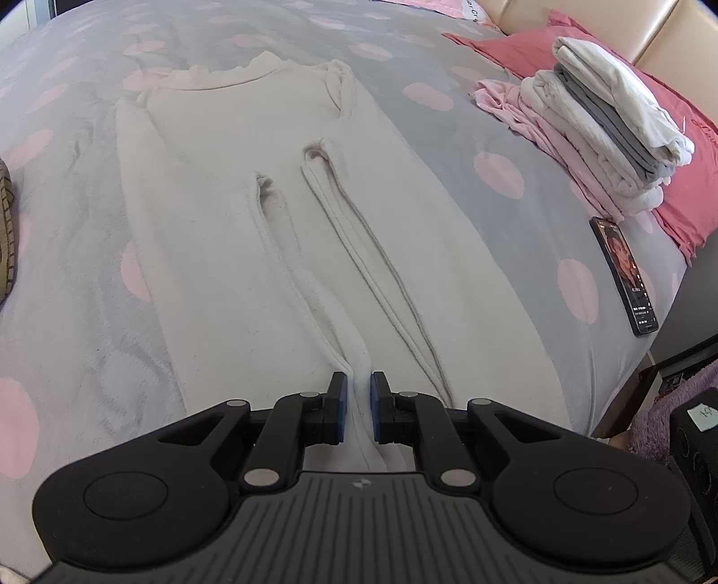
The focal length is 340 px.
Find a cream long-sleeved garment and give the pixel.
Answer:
(251, 234)

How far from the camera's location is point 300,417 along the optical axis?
9.0 cm

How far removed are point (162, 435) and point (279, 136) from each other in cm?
27.5

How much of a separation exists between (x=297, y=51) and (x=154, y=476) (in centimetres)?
50.4

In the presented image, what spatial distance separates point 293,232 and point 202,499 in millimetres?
198

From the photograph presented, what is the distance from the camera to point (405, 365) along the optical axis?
8.08 inches

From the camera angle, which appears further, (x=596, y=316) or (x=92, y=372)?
(x=596, y=316)

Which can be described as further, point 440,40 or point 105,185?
point 440,40

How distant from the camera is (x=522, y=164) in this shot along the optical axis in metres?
0.35

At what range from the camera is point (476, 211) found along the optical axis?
0.29m

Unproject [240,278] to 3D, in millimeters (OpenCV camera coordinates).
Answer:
(-69, -12, 182)

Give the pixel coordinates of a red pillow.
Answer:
(687, 189)

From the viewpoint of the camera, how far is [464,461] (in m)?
0.07

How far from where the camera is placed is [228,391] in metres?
0.16

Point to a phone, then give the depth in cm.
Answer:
(625, 275), 31.1 cm

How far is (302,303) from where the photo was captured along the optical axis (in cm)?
18.8

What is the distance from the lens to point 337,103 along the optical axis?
0.32 metres

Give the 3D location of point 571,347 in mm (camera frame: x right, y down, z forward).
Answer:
(181, 42, 247)

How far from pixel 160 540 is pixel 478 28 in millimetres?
1143

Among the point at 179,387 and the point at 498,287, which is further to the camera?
the point at 498,287
